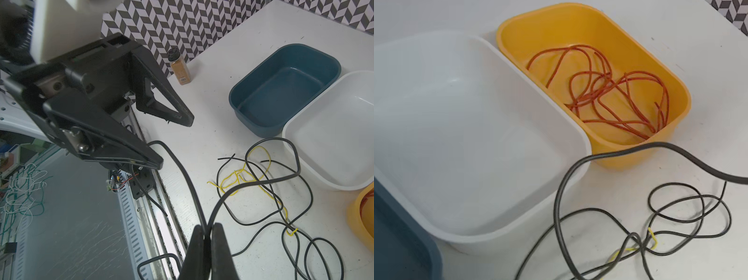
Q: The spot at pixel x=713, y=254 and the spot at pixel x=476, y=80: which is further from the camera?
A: Checking the spot at pixel x=713, y=254 against the spot at pixel x=476, y=80, the farther from the camera turns out to be the spot at pixel x=476, y=80.
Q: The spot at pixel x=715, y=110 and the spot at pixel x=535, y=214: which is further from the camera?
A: Checking the spot at pixel x=715, y=110 against the spot at pixel x=535, y=214, the farther from the camera turns out to be the spot at pixel x=715, y=110.
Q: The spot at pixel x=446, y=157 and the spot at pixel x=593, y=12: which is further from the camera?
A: Checking the spot at pixel x=446, y=157 against the spot at pixel x=593, y=12, the farther from the camera turns out to be the spot at pixel x=593, y=12.
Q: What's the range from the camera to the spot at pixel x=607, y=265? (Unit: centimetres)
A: The estimated depth of the spot at pixel x=607, y=265 from the camera is 36.3 cm.
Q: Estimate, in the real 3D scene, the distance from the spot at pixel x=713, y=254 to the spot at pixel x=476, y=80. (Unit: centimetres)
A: The spot at pixel x=713, y=254 and the spot at pixel x=476, y=80 sit about 38.0 cm from each other.
